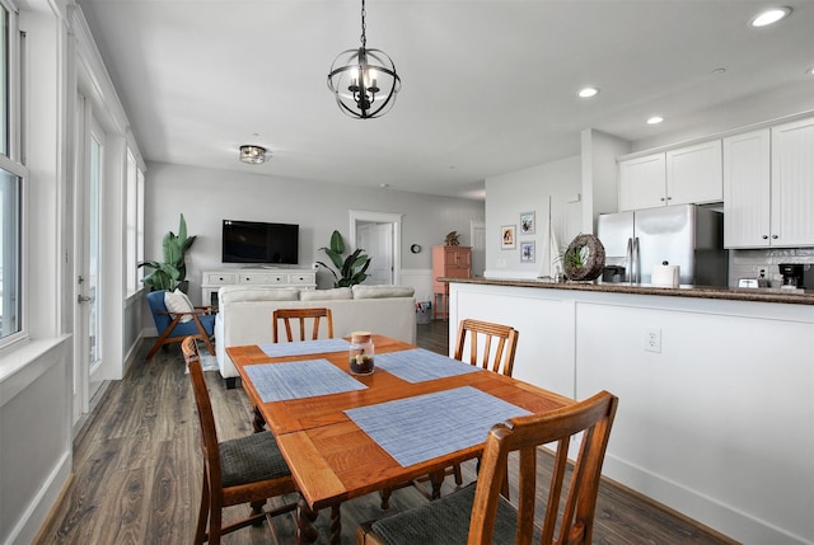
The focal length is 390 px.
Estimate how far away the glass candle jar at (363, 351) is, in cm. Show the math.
Edge pixels: (361, 331), (361, 375)
True size: about 16.9 cm
Size in the image = 375 - 331 = 44 px
Depth = focal length * true size / size in the image = 390 * 16.9 / 44 = 149.8 cm
